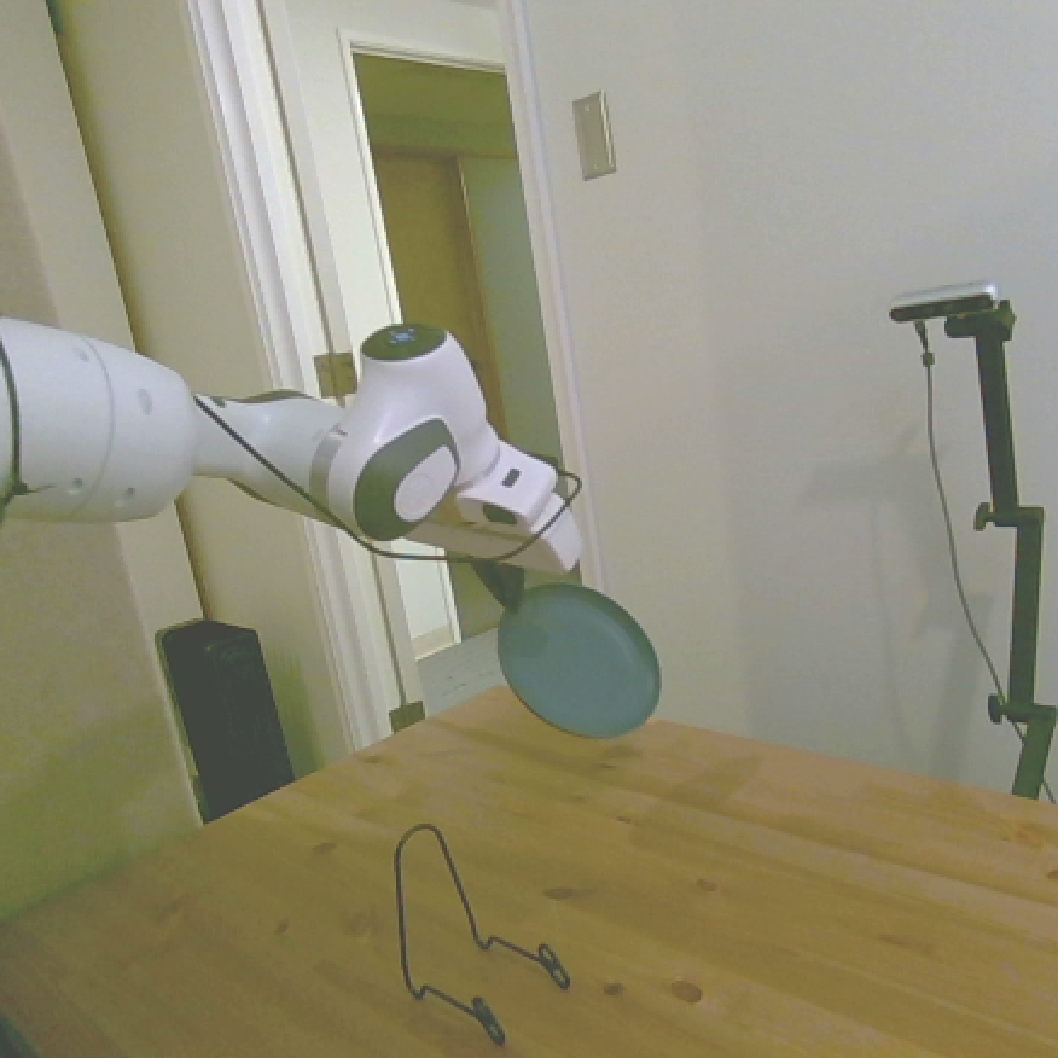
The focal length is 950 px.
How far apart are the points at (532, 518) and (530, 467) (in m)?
0.051
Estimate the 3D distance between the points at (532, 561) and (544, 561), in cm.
1.5
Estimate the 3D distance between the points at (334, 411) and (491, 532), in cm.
19.3
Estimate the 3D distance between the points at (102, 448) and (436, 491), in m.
0.277
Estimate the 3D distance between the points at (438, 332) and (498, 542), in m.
0.218
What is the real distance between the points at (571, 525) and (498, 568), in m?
0.112
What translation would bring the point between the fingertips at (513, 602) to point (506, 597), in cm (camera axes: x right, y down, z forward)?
-0.4, -0.6, -2.5
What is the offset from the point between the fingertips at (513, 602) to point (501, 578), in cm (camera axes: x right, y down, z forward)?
-0.5, -2.6, -5.2
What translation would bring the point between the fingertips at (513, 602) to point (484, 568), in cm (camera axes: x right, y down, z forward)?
-2.2, -3.6, -5.3
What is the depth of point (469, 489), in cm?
83.3
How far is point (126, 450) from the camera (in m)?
0.524
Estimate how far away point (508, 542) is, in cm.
89.6
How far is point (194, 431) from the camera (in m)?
0.569
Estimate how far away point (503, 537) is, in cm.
89.3
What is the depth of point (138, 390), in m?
0.531
